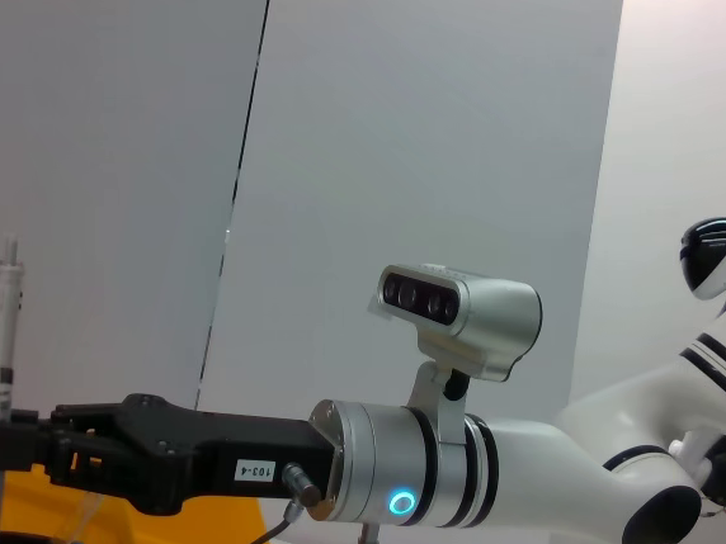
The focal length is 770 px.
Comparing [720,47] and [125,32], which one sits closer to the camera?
[125,32]

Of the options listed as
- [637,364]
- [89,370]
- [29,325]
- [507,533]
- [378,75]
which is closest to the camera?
[29,325]

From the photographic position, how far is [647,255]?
7.594ft

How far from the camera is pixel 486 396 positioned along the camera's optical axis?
80.6 centimetres

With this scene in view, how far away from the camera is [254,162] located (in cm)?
89.7

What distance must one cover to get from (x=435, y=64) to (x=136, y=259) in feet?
1.288

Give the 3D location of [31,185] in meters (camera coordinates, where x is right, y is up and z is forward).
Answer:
(-0.258, 0.067, 0.597)

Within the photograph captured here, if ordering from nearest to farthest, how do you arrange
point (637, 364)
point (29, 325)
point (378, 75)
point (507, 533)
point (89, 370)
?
point (29, 325)
point (89, 370)
point (507, 533)
point (378, 75)
point (637, 364)

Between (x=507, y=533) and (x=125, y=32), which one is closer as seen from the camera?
(x=125, y=32)

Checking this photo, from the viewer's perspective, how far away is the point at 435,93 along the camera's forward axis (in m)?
0.861

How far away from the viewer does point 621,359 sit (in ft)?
7.565

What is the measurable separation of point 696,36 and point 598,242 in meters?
0.687

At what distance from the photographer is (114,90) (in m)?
0.675

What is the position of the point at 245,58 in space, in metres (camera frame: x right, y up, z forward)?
(-0.135, 0.245, 0.886)

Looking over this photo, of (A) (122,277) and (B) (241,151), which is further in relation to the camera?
(B) (241,151)

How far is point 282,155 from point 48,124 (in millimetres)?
324

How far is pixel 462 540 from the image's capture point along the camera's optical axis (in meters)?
0.795

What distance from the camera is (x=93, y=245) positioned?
0.673 meters

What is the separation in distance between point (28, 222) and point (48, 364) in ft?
0.406

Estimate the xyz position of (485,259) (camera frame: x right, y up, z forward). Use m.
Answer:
(0.130, 0.013, 0.824)

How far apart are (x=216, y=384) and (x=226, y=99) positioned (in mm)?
322

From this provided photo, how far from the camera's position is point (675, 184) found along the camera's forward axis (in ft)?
7.600

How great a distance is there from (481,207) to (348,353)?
214 mm
